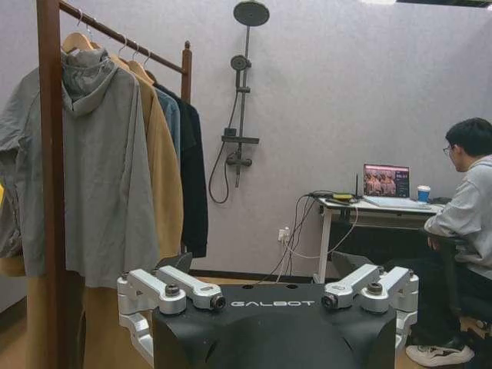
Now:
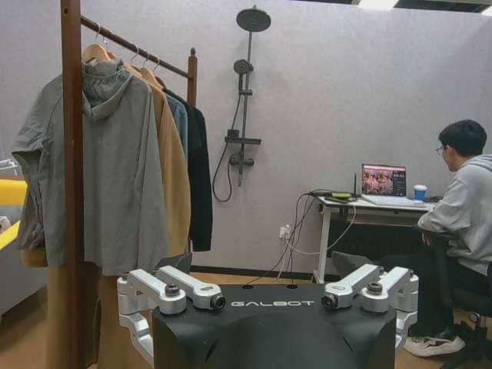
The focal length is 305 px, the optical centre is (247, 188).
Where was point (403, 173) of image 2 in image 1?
[407, 173]
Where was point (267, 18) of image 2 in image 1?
[266, 11]
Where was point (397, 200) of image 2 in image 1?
[401, 201]
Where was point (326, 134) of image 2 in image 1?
[326, 133]
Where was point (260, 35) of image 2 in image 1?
[259, 30]
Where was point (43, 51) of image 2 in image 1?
[32, 46]
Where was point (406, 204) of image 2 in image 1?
[410, 205]
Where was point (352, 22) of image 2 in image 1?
[353, 17]
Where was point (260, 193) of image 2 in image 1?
[259, 194]
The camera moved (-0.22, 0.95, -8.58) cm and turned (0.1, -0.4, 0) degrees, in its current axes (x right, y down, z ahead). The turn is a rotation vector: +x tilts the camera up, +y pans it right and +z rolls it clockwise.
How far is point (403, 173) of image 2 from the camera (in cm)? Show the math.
In image 1: (407, 173)
Lens distortion: small
With the camera's turn undone = (407, 173) rotated by (-0.1, 0.4, 0) degrees = (410, 173)
Shift in x = 410 − 403 = 7 px, too small to triangulate
Estimated depth ≈ 227.6 cm
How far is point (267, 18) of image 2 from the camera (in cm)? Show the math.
In image 1: (266, 11)
Lens distortion: small
With the camera's turn undone = (266, 11) rotated by (-0.1, 0.4, 0) degrees = (268, 12)
Shift in y = 12 − 18 = -6 px, too small to triangulate
Estimated depth ≈ 191.5 cm
